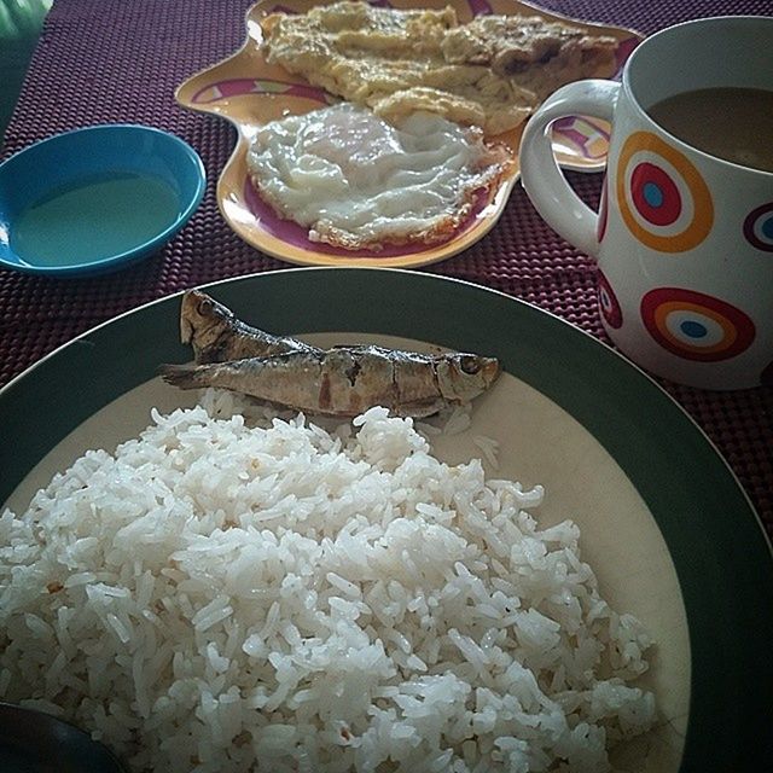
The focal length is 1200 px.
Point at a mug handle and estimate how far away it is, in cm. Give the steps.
Pixel: (548, 169)
Opposite edges: (557, 232), (570, 83)
Apparent size = sqrt((570 - 557)**2 + (232 - 83)**2) = 150 px
Actual size ~ 5.3 cm
Distance from the camera = focal length * actual size / apparent size = 1200 * 5.3 / 150 = 42.4 cm
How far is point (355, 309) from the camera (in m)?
0.432
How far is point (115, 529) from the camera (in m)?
0.374
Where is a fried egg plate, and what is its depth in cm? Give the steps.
Pixel: (372, 175)
Opposite edges: (249, 168), (495, 180)
Apparent size = sqrt((495 - 249)**2 + (180 - 168)**2) = 246 px
Actual size ~ 10.7 cm
Distance from the camera = focal length * actual size / apparent size = 1200 * 10.7 / 246 = 52.2 cm
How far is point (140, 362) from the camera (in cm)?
42.0
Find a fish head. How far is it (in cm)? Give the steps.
Pixel: (202, 320)
Opposite edges: (199, 290), (204, 348)
Apparent size = sqrt((204 - 199)**2 + (348 - 290)**2) = 58 px
Actual size ~ 2.1 cm
Distance from the camera = focal length * actual size / apparent size = 1200 * 2.1 / 58 = 43.4 cm
